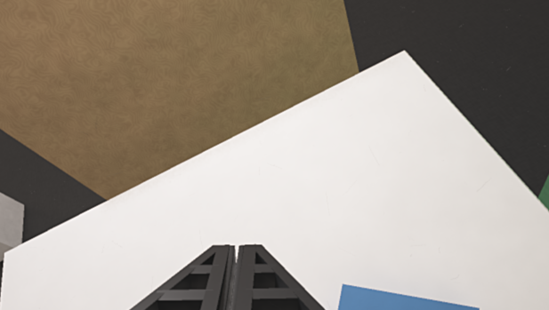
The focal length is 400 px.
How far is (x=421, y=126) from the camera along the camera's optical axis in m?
0.426

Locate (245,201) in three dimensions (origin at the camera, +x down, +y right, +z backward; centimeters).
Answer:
(5.2, -3.3, -44.8)

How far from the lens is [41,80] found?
620mm

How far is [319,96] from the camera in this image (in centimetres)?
49.6

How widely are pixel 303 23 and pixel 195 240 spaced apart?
432mm

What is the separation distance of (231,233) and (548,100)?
135.0 cm

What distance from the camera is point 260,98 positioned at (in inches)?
31.10

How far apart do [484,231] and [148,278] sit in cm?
34.0

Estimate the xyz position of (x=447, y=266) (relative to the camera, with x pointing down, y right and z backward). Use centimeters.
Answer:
(9.7, 15.0, -34.3)

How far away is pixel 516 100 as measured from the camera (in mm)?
1376

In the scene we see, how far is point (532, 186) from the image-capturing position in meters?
1.205

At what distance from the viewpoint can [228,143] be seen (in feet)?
1.650

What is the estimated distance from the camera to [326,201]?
0.415m

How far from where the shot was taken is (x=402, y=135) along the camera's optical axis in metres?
0.428

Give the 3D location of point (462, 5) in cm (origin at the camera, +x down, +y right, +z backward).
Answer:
(-62.6, 78.8, -169.3)

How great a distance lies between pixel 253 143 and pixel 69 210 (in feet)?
5.242
